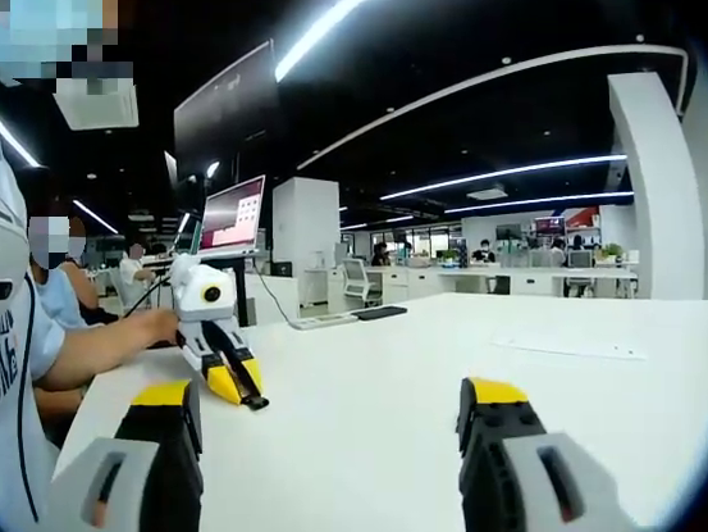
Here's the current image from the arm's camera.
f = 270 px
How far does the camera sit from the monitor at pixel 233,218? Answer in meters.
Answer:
about 0.81 m
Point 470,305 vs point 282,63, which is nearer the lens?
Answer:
point 470,305
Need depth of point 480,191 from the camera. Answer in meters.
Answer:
about 4.92 m
